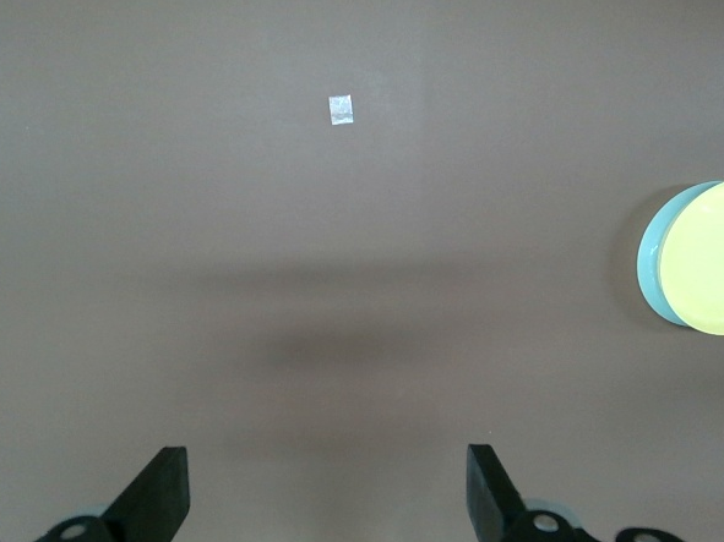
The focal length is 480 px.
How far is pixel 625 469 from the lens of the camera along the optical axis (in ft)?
2.110

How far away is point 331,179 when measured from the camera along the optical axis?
1.768 feet

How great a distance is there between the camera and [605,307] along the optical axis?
590 millimetres

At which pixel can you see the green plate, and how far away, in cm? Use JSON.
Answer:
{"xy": [653, 264], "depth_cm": 56.6}

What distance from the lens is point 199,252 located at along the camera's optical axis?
0.551m

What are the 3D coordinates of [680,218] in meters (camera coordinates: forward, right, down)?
(0.535, 0.359, -0.059)

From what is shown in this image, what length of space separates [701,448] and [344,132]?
2.075ft

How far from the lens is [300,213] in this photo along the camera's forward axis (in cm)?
54.6

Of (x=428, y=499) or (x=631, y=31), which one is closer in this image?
(x=631, y=31)

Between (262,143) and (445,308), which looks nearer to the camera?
(262,143)

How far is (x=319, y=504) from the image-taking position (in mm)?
633

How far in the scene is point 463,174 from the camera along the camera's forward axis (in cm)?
54.4

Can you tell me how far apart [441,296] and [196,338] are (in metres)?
0.302

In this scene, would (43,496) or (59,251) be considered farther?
(43,496)

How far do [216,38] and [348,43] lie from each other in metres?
0.140

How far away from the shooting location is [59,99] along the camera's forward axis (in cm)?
50.7

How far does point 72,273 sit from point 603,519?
0.770m

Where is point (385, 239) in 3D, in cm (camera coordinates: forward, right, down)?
(55.7, 2.7, -3.7)
